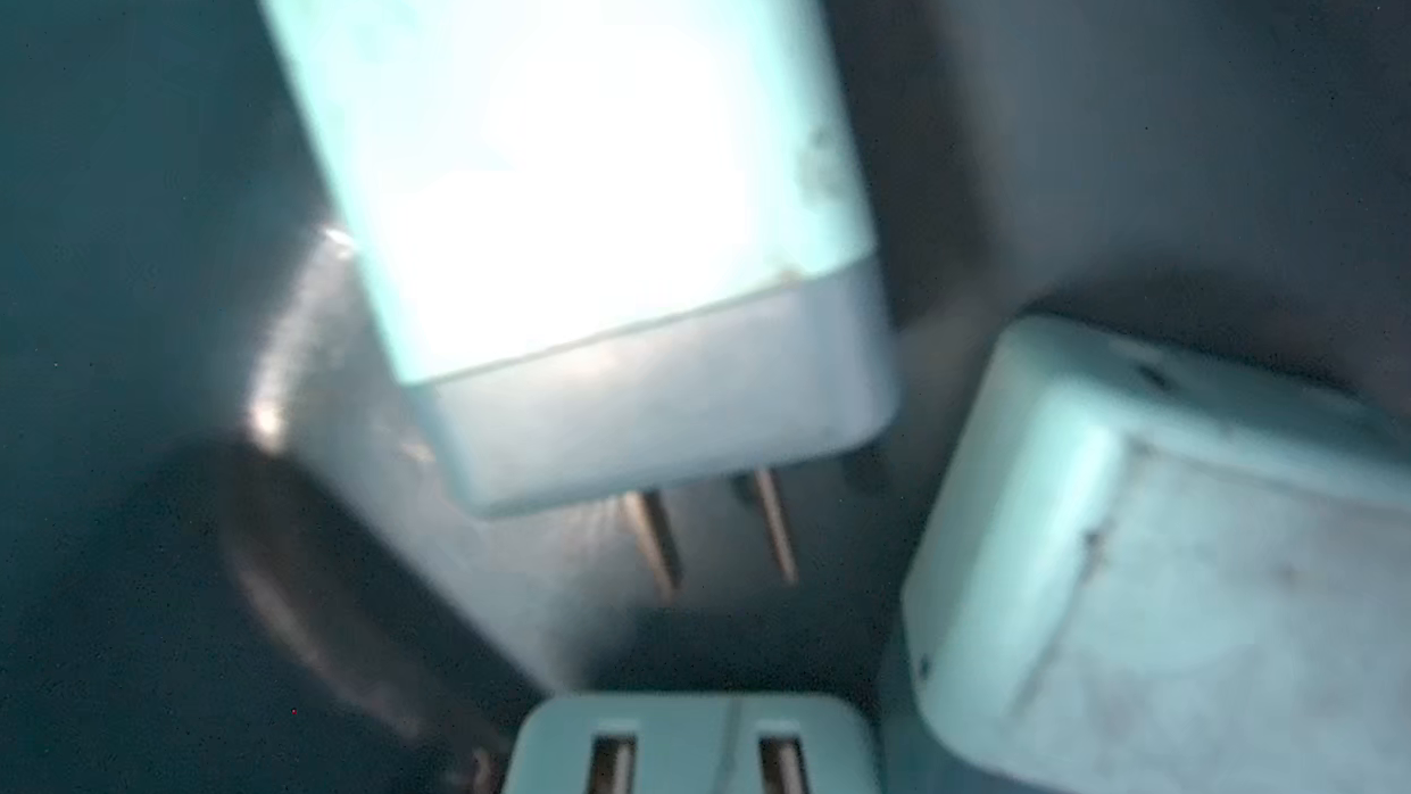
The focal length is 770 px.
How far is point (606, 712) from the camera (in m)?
0.083
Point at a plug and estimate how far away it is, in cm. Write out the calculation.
Location: (548, 26)
Endpoints: (370, 298), (848, 126)
Apparent size = sqrt((848 - 370)**2 + (298 - 126)**2) = 508 px
Real size ~ 3.8 cm
Distance = focal length * real size / apparent size = 770 * 3.8 / 508 = 5.8 cm
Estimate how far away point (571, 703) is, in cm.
8.5
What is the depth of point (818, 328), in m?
0.056
